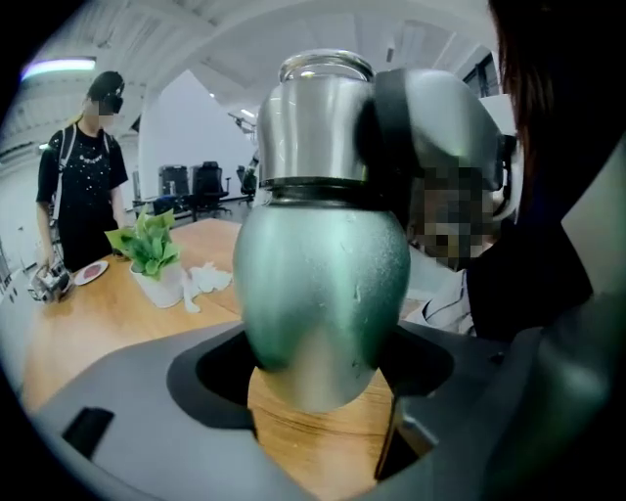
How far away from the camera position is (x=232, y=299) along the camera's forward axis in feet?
0.82

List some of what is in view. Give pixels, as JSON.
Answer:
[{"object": "travel cup", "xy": [318, 285]}]
